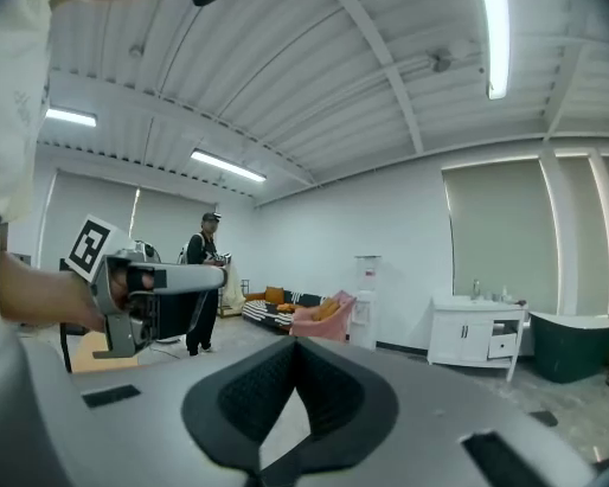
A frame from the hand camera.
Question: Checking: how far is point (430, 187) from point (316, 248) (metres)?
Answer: 2.13

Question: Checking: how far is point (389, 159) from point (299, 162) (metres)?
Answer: 1.48

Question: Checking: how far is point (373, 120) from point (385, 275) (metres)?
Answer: 2.10

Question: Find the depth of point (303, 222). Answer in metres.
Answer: 3.63

